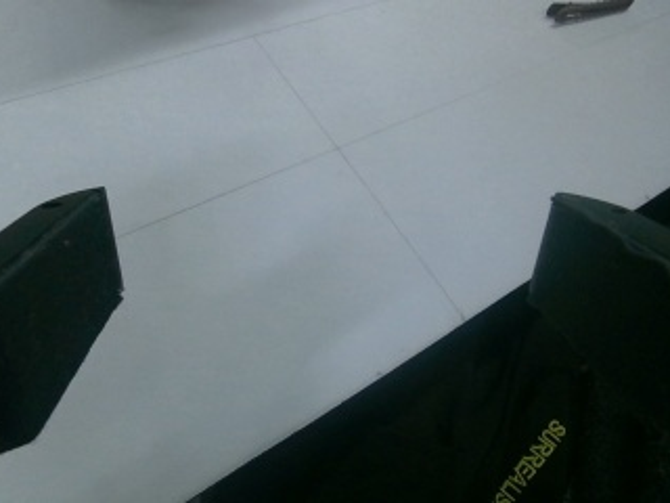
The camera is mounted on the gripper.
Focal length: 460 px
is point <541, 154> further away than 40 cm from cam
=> No.
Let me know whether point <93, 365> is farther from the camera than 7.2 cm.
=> Yes.
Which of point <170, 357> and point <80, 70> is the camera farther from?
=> Point <80, 70>.
